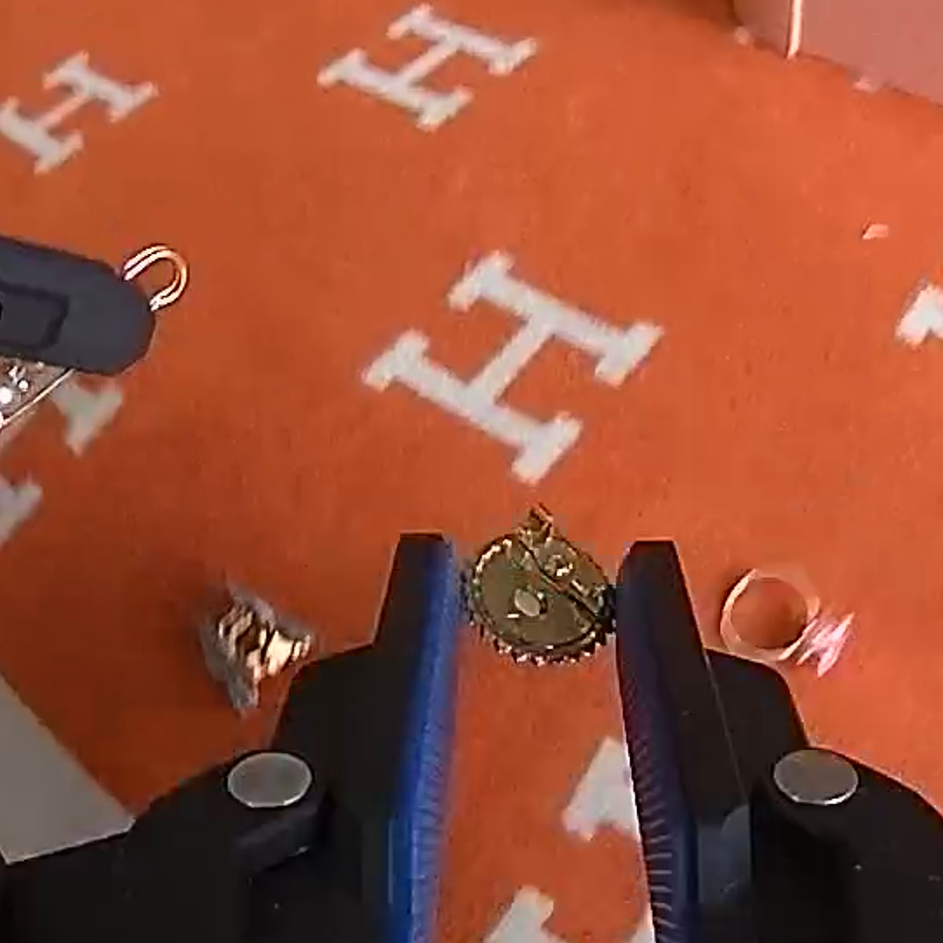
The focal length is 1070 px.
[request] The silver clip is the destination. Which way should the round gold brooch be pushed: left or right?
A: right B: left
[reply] B
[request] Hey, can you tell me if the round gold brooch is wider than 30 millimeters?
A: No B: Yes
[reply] A
